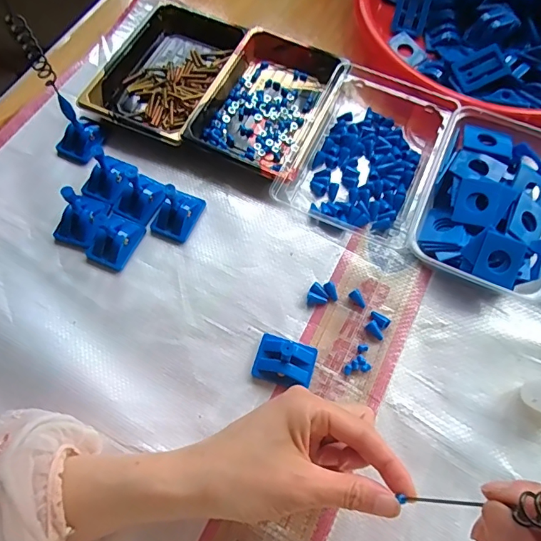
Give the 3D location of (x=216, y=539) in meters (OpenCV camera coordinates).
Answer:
(-0.035, 0.177, 0.298)

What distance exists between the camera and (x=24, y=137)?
1.433ft

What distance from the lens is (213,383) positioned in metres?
0.341

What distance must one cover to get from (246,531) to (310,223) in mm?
244

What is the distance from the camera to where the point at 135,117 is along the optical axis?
0.444 metres

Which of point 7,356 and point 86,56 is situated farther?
point 86,56

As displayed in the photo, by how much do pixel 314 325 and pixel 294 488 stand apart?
0.136m

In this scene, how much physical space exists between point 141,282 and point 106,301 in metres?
0.032

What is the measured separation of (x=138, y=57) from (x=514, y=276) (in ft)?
1.376

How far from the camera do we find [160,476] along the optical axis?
0.254 meters

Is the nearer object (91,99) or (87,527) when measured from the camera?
(87,527)

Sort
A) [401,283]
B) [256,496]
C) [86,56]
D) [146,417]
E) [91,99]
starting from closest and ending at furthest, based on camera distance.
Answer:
[256,496] < [146,417] < [401,283] < [91,99] < [86,56]

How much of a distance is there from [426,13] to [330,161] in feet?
0.737

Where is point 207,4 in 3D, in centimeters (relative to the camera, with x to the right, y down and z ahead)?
(-7.3, -30.8, 52.6)

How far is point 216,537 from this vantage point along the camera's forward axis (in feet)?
0.979

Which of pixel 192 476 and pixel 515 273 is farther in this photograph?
pixel 515 273

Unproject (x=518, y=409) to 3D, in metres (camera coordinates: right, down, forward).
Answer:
(0.186, 0.104, 0.340)

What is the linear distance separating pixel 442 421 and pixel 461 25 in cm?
41.2

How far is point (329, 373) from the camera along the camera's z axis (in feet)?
1.133

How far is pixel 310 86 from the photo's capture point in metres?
0.474

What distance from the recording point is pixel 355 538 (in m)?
0.300

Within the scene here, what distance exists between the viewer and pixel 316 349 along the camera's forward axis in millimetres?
351

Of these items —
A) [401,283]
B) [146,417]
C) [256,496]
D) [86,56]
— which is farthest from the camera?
[86,56]
